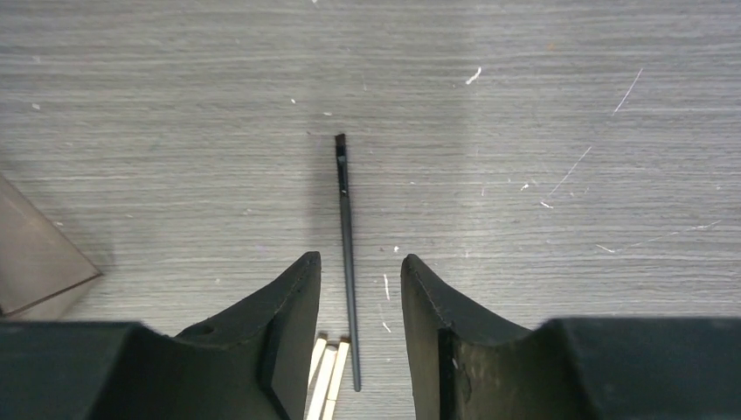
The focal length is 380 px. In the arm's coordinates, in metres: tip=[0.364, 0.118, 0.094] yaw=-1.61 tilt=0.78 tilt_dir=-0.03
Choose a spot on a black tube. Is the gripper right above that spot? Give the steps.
Black tube: at (341, 150)
Where the gripper would land: (361, 231)
Error right in the picture ≈ -0.012 m
Error up in the picture ≈ 0.048 m
Picture right, in the arm's axes = (cos(yaw), sin(yaw)) = (cos(-1.61), sin(-1.61)) = (-0.039, -0.999)
Picture up, in the arm's axes = (-sin(yaw), cos(yaw)) = (0.999, -0.039)
Move = error right × picture right + error up × picture up = -0.012 × (-0.039, -0.999) + 0.048 × (0.999, -0.039) = (0.048, 0.010) m
Target = tip + move = (0.364, 0.118) + (0.048, 0.010) = (0.412, 0.128) m
Distance to move = √(0.048² + 0.010²) = 0.049 m
Lined up (within 0.02 m)? 0.049 ≥ 0.02, so no
